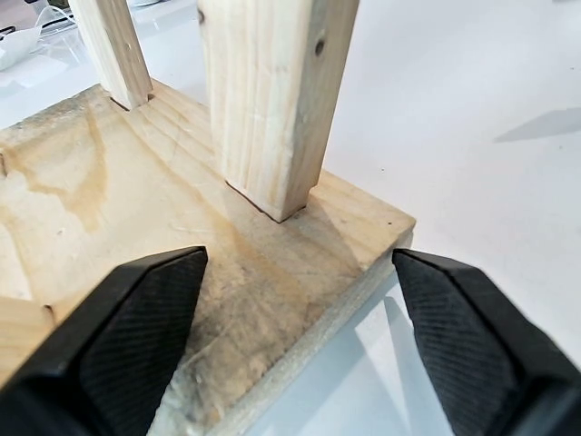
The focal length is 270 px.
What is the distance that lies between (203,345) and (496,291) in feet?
0.258

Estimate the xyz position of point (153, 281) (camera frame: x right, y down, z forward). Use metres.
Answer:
(-0.036, 0.011, 0.069)

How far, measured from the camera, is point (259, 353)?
7.9 cm

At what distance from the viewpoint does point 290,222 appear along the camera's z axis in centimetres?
10.8

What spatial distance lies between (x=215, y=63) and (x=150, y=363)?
88 millimetres

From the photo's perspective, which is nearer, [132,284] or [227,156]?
[132,284]

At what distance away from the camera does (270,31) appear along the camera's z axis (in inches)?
2.62

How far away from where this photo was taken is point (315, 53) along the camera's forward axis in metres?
0.067

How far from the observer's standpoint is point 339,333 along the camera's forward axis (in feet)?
0.375

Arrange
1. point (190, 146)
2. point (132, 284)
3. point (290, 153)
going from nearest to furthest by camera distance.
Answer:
1. point (132, 284)
2. point (290, 153)
3. point (190, 146)

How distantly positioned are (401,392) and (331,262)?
0.053 metres

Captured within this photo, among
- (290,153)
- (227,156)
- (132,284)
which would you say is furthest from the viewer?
(227,156)

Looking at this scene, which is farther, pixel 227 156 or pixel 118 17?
pixel 118 17

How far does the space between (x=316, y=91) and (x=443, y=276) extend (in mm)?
60

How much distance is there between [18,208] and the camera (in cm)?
12.9

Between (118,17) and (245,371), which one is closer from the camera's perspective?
(245,371)

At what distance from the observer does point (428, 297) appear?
7.7 centimetres

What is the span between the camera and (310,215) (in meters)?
0.109

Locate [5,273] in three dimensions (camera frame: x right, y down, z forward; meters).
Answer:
(-0.115, 0.014, 0.108)

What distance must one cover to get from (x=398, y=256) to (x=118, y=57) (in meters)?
0.183

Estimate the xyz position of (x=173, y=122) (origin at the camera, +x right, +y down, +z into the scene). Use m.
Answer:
(-0.072, -0.068, 0.162)

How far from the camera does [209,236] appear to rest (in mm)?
109

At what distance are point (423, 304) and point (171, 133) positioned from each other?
0.153 metres
